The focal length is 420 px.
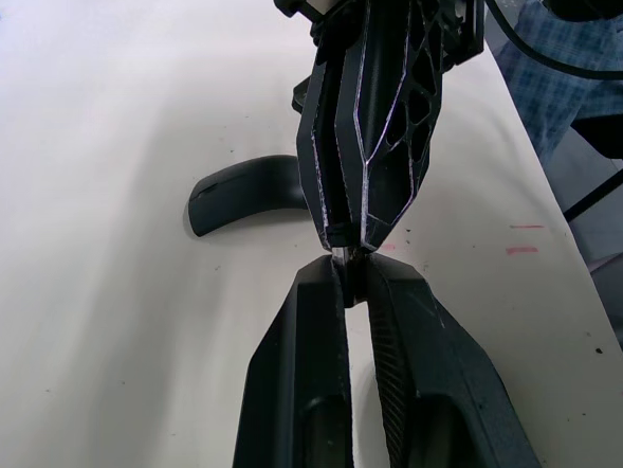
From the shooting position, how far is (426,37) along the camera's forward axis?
4.43 inches

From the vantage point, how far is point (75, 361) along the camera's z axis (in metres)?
0.245

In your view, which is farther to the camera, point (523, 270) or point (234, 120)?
point (234, 120)

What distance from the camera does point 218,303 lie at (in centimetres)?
26.1

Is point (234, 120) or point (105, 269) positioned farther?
point (234, 120)

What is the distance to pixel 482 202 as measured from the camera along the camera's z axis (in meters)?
0.294

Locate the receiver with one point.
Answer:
[340, 255]

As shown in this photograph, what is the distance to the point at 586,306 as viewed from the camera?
24.0 cm

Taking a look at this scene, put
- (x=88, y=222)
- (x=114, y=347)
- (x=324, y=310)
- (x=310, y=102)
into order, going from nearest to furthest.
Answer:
(x=324, y=310) < (x=310, y=102) < (x=114, y=347) < (x=88, y=222)

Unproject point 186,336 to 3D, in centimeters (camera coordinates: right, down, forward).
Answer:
(-7.4, 6.1, 24.9)

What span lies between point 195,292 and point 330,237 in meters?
0.189

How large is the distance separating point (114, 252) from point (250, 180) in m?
0.107

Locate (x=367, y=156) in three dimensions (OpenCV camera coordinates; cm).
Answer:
(1.3, -1.8, 9.6)

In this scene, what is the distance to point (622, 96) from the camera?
32.74 inches

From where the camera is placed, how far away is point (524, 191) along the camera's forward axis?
298mm

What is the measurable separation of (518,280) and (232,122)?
0.261 metres

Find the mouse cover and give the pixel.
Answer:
(241, 189)

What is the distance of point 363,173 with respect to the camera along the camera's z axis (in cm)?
9.5

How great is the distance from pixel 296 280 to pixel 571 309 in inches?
8.76
